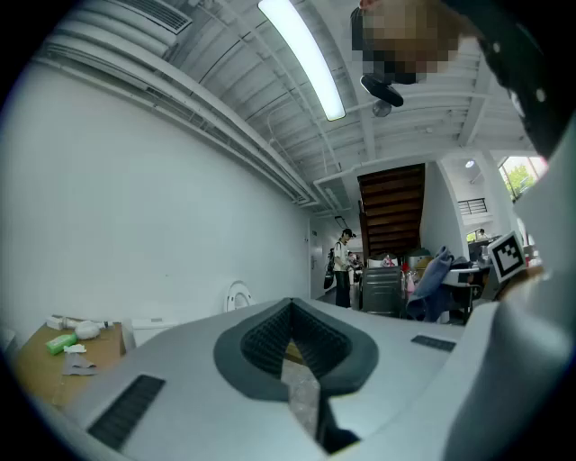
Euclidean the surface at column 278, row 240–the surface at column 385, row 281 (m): 1.69
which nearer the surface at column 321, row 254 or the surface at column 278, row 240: surface at column 278, row 240
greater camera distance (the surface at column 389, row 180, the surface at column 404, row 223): surface at column 404, row 223
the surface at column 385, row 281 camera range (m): 1.47
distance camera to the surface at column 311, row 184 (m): 2.64
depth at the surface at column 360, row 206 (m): 3.10
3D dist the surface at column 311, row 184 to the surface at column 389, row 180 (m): 1.50
